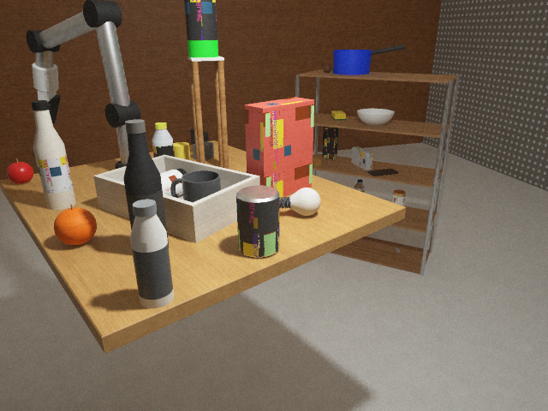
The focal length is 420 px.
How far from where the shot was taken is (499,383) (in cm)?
159.2

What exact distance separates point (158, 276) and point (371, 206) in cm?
52.4

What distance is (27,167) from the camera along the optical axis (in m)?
1.075

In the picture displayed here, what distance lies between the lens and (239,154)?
1330mm

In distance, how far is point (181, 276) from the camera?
0.676 meters

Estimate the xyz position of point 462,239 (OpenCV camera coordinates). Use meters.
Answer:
(1.203, 0.216, 2.678)

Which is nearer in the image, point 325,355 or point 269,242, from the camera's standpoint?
point 269,242

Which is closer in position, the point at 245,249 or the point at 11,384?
the point at 245,249

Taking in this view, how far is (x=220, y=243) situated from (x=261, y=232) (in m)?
0.110

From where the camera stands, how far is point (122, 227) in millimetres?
844

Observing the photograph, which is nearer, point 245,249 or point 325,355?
point 245,249

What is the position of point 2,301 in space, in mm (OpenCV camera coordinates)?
(-1348, 479, 2090)

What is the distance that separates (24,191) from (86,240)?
0.399m

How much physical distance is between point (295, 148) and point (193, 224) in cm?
33.0

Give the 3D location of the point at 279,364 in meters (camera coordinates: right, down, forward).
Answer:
(0.022, 0.638, 1.689)

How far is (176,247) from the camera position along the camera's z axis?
76.6 cm

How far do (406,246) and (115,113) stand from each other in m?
2.003

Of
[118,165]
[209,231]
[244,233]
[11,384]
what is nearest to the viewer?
[244,233]

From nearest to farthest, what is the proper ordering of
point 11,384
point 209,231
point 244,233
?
point 244,233
point 209,231
point 11,384

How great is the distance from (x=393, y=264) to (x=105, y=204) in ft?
6.000

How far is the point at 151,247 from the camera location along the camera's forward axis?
56.2cm

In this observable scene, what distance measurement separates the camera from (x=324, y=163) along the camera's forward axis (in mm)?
2466

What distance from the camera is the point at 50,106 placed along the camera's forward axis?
1.294m
